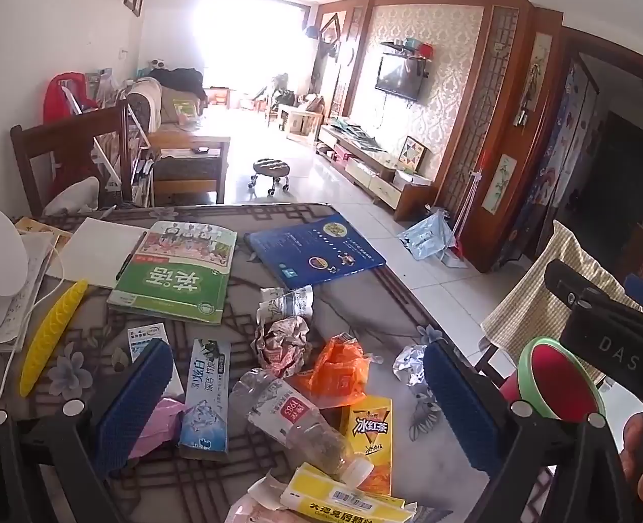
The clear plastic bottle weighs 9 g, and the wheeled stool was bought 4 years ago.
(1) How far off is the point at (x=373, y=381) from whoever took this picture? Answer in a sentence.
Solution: Relative to the camera, the point at (x=373, y=381) sits at a depth of 0.42 m.
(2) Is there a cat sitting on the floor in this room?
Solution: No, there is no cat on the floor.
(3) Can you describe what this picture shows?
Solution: A robot gripper reaches over a cluttered table with books, small boxes, crumpled wrappers and a plastic bottle, in a bright living room with a wall-mounted screen and a low cabinet.
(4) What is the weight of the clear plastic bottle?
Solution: The clear plastic bottle weighs 9 g.
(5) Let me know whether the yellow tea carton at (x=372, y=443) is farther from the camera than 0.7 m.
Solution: no
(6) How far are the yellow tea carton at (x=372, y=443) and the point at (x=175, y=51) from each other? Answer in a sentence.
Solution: A straight line from the yellow tea carton at (x=372, y=443) to the point at (x=175, y=51) would be 3.82 m long.
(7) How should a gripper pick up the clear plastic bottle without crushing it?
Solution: Grip it gently around the body with light, even pressure, since thin plastic dents easily.
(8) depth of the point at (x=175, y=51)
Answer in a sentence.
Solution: The photo places the point at (x=175, y=51) at a depth of 2.61 m.
